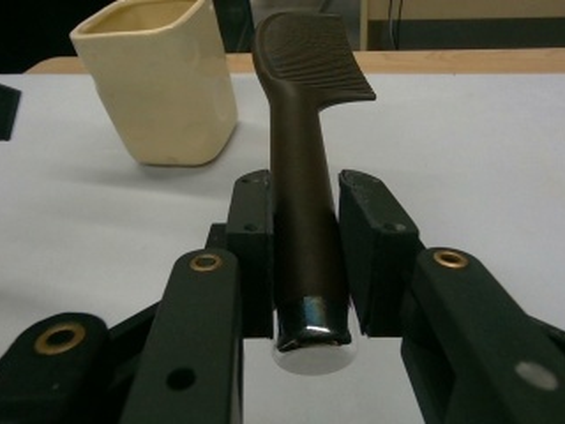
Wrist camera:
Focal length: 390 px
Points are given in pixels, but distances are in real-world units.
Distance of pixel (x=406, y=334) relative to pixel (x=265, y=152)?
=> It comes to 25.3cm.
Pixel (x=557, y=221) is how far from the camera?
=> 22.8cm or so.
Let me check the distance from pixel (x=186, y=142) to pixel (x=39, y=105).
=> Around 27.5cm, point to point.
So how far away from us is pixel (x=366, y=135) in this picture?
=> I'd say 31.6cm.
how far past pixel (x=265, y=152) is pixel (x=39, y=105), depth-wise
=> Estimated 12.8cm.
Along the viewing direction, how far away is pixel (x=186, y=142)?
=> Approximately 28.7cm.
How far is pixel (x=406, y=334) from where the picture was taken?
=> Its depth is about 7.7cm.
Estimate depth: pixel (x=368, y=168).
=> It's 28.4cm away.
